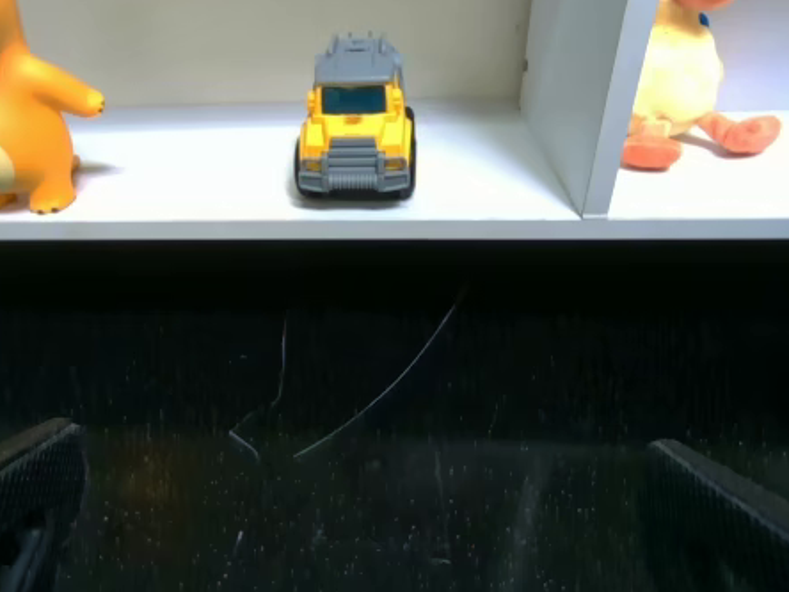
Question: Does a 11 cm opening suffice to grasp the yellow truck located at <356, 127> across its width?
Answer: yep

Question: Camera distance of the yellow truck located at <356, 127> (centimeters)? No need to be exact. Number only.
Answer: 28

